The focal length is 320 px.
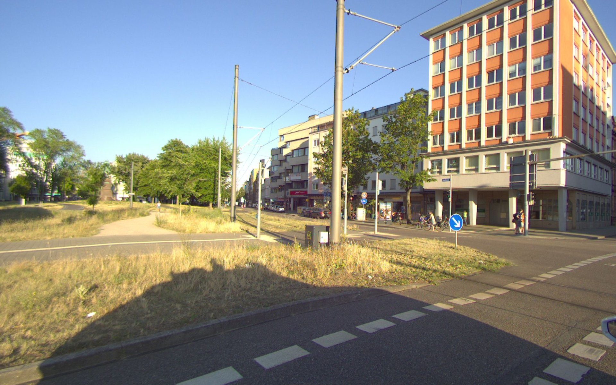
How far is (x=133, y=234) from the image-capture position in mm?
11657

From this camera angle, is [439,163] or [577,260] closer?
[577,260]

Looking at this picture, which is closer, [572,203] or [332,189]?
[332,189]

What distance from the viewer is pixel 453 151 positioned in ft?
118

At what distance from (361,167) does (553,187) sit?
21.7 meters

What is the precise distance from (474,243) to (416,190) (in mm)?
37189

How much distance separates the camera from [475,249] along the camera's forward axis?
32.4ft

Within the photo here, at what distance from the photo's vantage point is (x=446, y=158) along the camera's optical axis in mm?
37008

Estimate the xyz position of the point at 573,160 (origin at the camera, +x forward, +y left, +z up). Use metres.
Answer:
(33.31, -27.71, 3.45)

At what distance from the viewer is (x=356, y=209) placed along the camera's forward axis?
42.9 metres

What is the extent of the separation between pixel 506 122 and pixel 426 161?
29.7ft

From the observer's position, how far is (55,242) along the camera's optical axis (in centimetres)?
910

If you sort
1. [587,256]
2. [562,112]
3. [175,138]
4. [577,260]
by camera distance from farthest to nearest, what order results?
[175,138]
[562,112]
[587,256]
[577,260]

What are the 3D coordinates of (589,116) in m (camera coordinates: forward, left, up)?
(40.73, -36.02, 9.73)

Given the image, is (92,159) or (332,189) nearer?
(332,189)

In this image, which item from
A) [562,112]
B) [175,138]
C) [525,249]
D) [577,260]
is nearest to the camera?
[577,260]

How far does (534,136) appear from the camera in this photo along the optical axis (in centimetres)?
2953

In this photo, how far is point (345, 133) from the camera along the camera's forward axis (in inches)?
1601

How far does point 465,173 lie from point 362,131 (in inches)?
609

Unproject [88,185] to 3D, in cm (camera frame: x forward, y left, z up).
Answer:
(2651, 1862, 73)

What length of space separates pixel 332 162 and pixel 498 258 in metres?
5.20

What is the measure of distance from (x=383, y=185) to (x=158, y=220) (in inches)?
1543

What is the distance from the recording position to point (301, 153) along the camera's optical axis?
78138 millimetres
